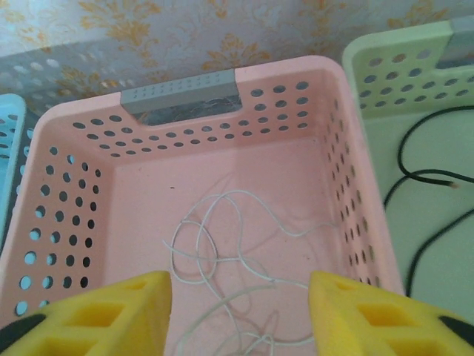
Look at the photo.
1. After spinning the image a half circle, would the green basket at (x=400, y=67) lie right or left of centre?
Left
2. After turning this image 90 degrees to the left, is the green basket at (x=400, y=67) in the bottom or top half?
Top
